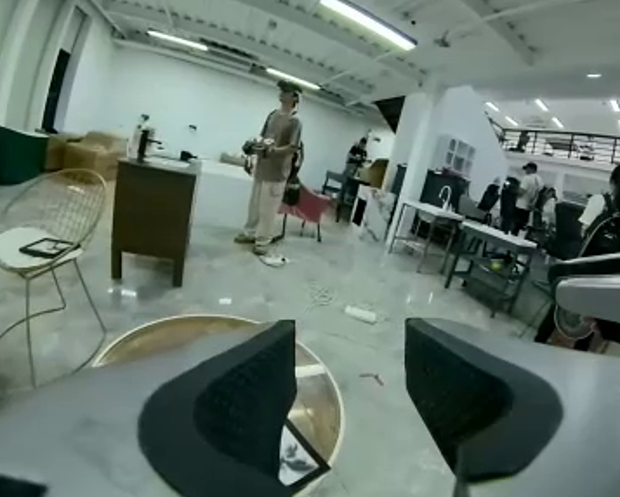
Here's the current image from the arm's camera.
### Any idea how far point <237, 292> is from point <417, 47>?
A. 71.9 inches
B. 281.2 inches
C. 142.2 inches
C

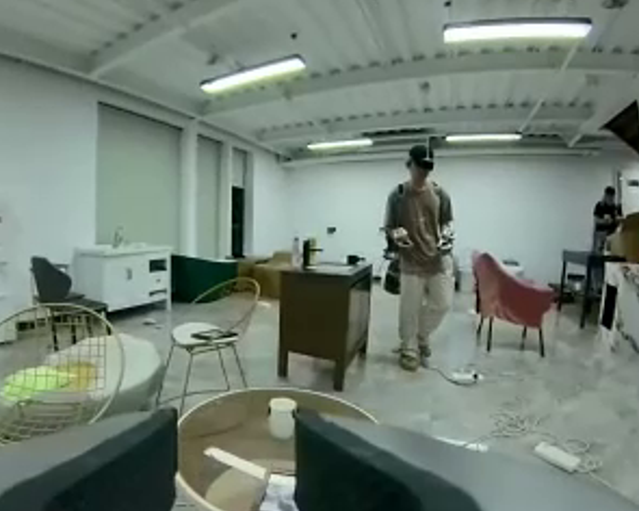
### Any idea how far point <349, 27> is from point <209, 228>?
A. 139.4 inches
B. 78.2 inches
A

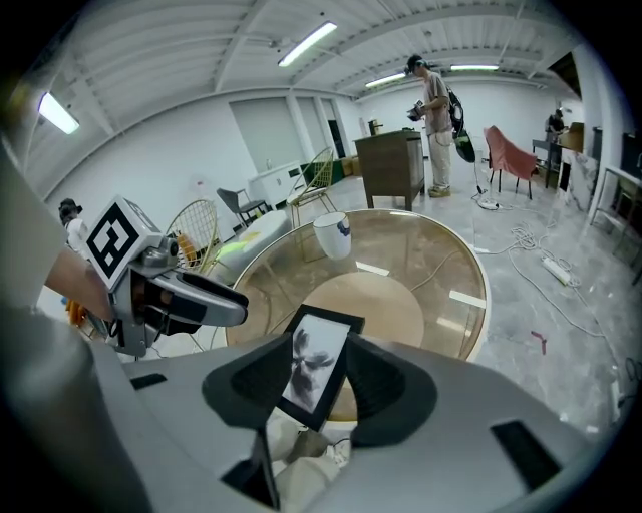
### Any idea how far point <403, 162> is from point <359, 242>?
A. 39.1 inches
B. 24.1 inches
A

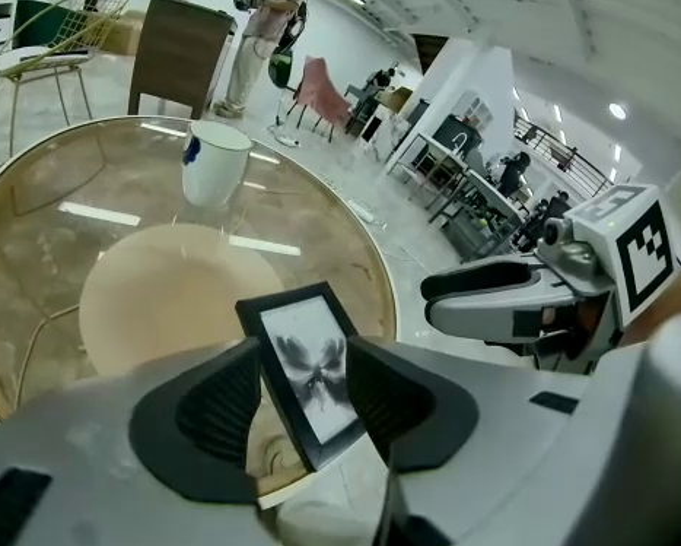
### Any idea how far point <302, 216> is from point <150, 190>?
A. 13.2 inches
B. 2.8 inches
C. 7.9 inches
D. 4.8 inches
A

